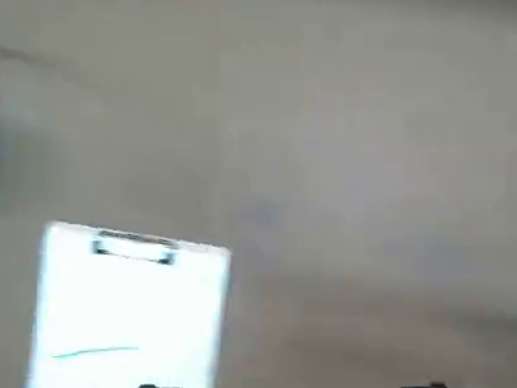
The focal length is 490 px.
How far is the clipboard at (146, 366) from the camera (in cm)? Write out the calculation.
Real span: about 22.5 cm
Edges: (32, 352), (214, 375)
Span in pixels = sqrt((214 - 32)^2 + (375 - 352)^2) = 183 px
Distance = focal length * real span / span in pixels = 490 * 22.5 / 183 = 60.2 cm
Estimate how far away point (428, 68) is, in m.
0.539
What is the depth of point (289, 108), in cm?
55.3
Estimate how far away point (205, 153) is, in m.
0.563
